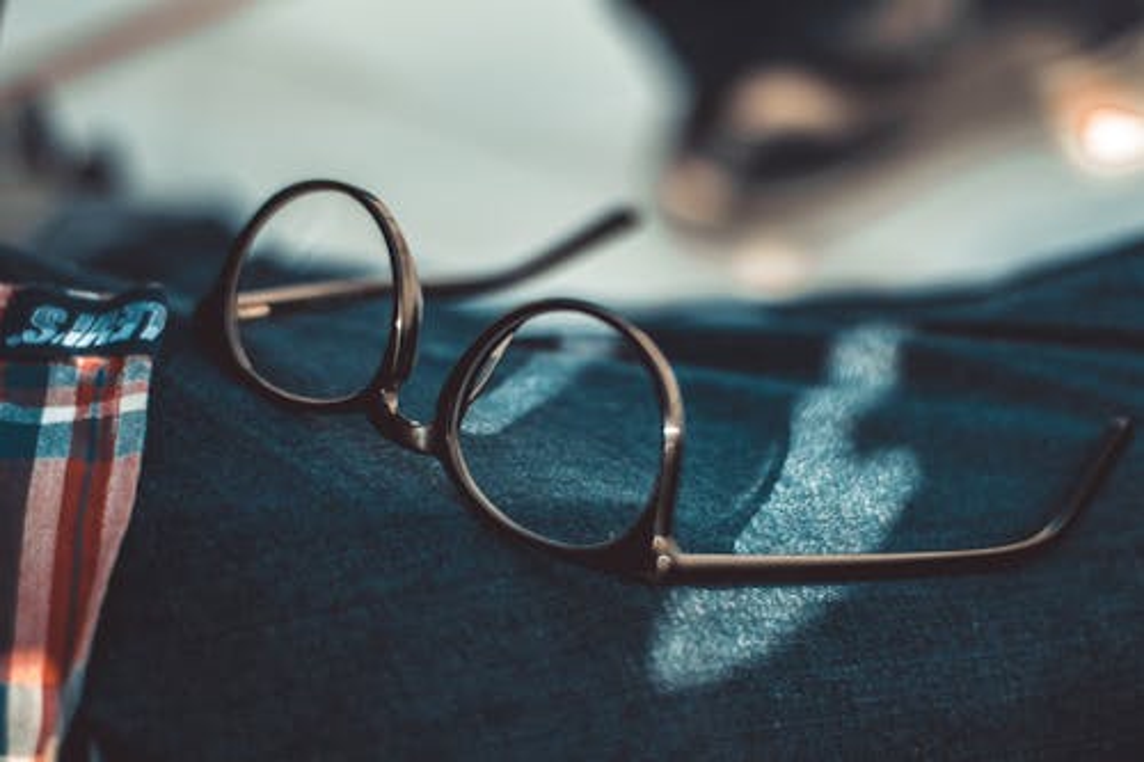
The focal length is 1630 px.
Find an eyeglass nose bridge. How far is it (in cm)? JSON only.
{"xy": [403, 426], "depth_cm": 29.3}
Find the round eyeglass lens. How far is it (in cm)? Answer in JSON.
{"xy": [563, 429], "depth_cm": 32.9}
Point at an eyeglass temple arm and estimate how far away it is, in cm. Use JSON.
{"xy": [907, 559], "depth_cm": 30.0}
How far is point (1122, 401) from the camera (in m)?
0.363
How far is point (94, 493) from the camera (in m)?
0.280
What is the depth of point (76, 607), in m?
0.271
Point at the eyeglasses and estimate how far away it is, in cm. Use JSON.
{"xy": [502, 408], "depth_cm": 32.6}
